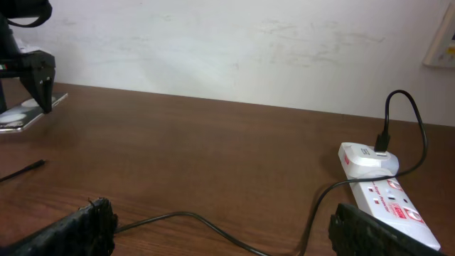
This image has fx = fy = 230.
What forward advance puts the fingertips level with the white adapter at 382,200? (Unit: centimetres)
about 16.3 cm
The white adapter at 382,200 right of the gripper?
yes
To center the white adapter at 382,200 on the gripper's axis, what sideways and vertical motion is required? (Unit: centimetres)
right by 20.6 cm; down by 14.1 cm
